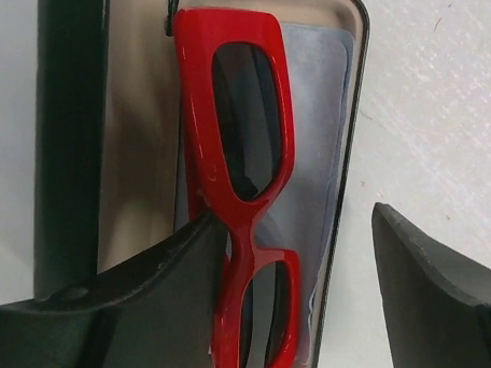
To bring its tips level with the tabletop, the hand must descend three centimetres.
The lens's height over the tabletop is seventeen centimetres.
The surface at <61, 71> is nine centimetres above the tabletop.
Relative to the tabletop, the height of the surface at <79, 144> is nine centimetres.
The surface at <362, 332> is zero centimetres above the tabletop.
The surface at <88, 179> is nine centimetres above the tabletop.
